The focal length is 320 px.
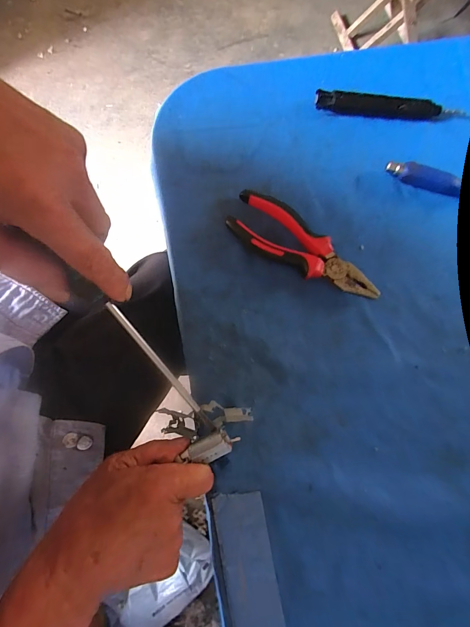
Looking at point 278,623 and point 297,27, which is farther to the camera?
point 297,27

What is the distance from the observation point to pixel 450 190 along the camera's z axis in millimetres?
347

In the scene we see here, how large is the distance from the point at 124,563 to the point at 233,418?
4.94 inches

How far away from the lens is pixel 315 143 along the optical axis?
34.6 centimetres

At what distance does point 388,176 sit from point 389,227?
2.19 inches

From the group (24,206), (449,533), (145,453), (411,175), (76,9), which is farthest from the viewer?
(76,9)

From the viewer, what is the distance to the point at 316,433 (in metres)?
0.30

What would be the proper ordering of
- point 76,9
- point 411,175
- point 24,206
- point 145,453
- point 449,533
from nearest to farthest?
point 24,206, point 145,453, point 449,533, point 411,175, point 76,9

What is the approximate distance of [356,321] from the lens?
1.062 ft

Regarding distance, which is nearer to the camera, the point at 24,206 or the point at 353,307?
the point at 24,206

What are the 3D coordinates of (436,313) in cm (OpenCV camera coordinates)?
(19.9, -0.2, 33.3)

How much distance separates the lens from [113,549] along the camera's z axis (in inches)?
9.16

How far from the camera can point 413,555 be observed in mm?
291

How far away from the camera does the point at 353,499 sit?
0.957 ft

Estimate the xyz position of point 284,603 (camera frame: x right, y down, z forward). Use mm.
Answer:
(38, 233, 283)

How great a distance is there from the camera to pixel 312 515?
0.29 meters

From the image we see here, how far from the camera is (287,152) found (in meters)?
0.34

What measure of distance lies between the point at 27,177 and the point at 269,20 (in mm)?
1393

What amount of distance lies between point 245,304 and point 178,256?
0.268 ft

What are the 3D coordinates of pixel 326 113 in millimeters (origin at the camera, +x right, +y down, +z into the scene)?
(101, -225, 348)

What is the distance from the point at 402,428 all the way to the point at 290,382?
0.358ft

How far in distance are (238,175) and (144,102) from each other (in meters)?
0.94

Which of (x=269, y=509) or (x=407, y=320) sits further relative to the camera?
(x=407, y=320)
